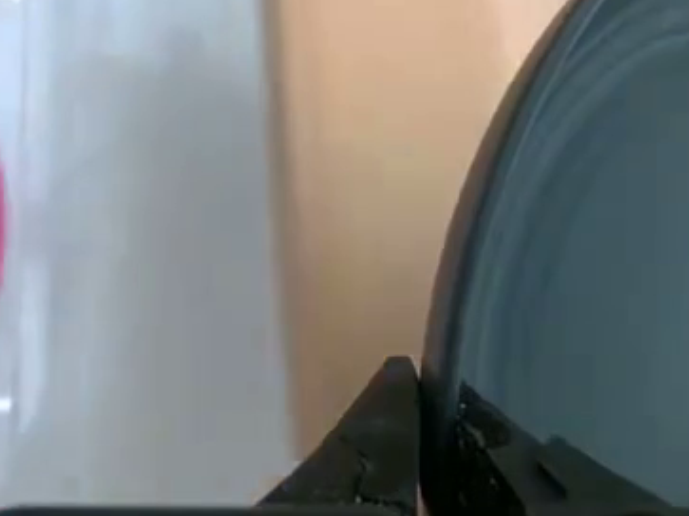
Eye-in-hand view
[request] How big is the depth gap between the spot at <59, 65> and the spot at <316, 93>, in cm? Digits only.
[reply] 11.9
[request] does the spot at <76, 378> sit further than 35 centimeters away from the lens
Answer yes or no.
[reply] no
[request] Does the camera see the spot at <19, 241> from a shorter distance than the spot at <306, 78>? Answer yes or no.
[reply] no
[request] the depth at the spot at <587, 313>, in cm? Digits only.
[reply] 13.1
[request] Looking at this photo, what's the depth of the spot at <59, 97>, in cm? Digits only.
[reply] 29.5
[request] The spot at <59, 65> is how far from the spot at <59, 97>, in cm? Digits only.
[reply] 1.8
